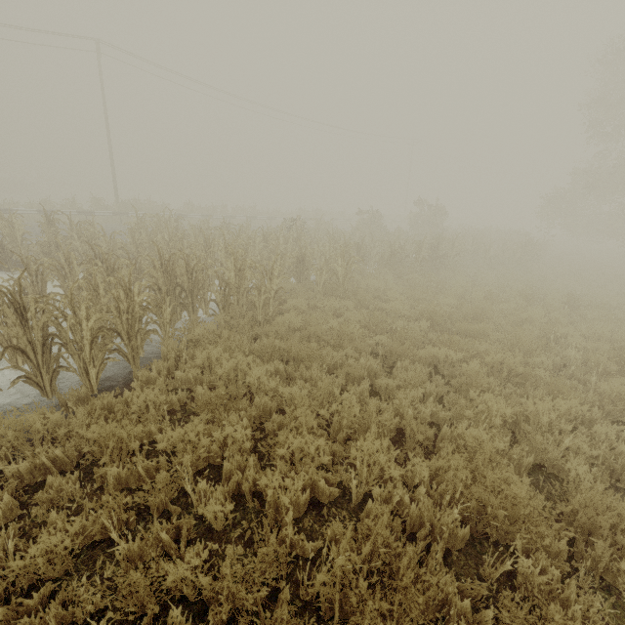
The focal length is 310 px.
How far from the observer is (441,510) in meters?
3.19

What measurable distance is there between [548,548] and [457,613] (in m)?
1.18

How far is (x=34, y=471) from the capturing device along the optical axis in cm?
340

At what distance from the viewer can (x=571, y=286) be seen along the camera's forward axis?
13266 mm

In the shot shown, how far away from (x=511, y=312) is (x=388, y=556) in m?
8.89

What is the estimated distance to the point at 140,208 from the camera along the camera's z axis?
23844 millimetres

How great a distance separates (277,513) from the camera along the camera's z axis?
317 cm

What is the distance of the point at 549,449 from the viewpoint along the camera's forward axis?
4.08m

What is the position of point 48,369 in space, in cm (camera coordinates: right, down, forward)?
(-398, 86, 471)

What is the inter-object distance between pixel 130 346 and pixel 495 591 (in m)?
5.72

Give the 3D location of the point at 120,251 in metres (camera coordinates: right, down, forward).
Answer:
(-6.33, -2.01, 10.31)

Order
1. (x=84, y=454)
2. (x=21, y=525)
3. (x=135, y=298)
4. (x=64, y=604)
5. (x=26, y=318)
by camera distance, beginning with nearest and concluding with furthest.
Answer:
1. (x=64, y=604)
2. (x=21, y=525)
3. (x=84, y=454)
4. (x=26, y=318)
5. (x=135, y=298)

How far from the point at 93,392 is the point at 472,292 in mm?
11650

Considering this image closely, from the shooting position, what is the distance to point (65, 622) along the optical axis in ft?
7.72

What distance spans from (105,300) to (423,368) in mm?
6232

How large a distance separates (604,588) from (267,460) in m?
3.51

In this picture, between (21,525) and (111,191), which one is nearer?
(21,525)

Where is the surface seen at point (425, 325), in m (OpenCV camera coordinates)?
(2.69, 0.31, 7.44)

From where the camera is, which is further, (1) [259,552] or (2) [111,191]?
(2) [111,191]

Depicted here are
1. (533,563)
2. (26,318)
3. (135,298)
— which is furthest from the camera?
(135,298)

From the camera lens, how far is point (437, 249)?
1474 cm

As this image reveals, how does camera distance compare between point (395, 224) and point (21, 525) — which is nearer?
point (21, 525)

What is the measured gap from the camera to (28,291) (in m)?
6.75
